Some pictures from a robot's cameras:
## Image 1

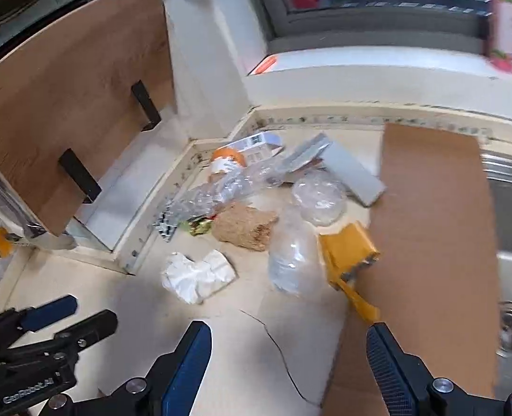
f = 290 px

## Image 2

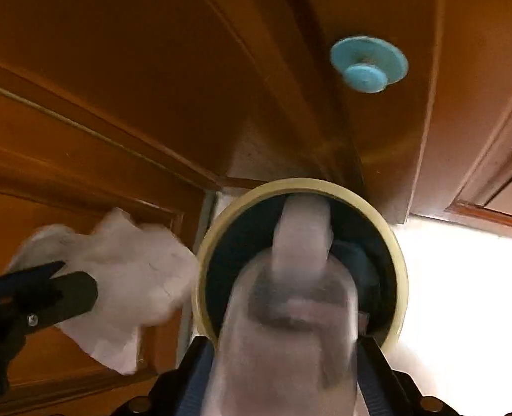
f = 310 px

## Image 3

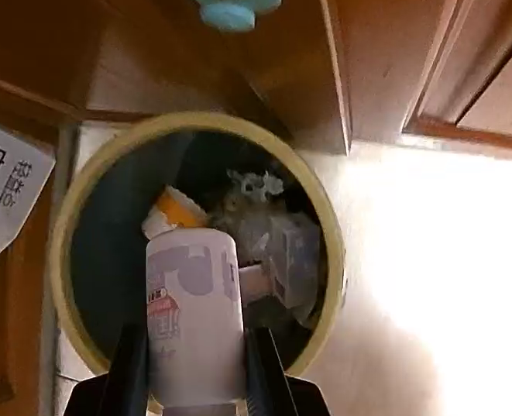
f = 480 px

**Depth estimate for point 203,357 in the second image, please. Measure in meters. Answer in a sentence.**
I'd say 0.099 m.

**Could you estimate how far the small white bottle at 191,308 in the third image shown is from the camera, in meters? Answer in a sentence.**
It's about 0.116 m away.

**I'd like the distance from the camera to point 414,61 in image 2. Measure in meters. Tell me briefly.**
Approximately 0.127 m.

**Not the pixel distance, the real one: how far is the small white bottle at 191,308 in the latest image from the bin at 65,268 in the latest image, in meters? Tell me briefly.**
roughly 0.287 m

